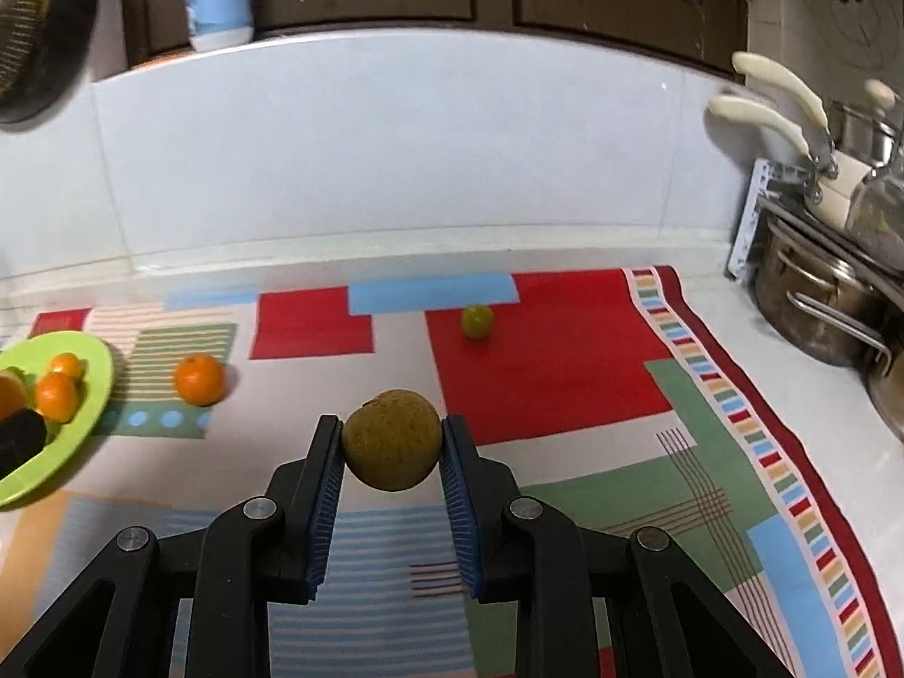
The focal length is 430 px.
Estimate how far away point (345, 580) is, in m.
0.19
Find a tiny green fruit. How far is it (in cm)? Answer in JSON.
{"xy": [476, 317], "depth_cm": 34.9}
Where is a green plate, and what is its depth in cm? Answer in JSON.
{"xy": [33, 355], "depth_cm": 32.5}
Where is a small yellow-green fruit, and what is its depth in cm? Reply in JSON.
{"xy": [390, 440], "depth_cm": 10.3}
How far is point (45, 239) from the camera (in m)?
0.37
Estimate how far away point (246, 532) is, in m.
0.07
